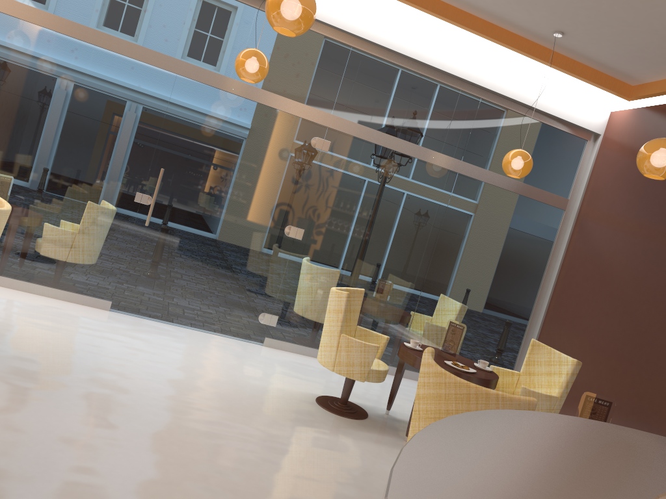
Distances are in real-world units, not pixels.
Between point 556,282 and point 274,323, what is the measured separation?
3.52 metres

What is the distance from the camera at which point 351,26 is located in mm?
6091

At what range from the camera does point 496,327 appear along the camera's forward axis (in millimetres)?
7102

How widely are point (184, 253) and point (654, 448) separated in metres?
4.87

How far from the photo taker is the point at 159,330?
5.74 metres

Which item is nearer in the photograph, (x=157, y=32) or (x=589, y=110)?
(x=157, y=32)

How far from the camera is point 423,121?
652 cm

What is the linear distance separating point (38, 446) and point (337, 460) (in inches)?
72.9

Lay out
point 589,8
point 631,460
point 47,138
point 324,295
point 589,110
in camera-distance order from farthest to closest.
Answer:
point 589,110 > point 324,295 > point 47,138 > point 589,8 > point 631,460

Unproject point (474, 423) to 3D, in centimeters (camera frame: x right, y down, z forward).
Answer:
(40, 49, 162)

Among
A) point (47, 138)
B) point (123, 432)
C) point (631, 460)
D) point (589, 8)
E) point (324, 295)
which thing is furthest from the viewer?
point (324, 295)

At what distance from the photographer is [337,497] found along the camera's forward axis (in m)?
3.36

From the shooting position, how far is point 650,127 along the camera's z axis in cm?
637

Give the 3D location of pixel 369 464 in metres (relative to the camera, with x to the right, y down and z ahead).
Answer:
(0.25, 1.49, 3.97)

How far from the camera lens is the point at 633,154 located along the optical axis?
21.3ft

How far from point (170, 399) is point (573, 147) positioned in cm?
559

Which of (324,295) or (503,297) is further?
(503,297)

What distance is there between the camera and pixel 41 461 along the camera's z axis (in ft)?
9.23

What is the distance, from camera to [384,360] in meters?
6.76

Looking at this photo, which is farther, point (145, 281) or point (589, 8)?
point (145, 281)

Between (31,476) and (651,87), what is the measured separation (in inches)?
263

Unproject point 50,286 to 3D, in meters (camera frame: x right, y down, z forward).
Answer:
(-2.80, 0.37, 5.72)

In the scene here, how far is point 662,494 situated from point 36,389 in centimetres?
342
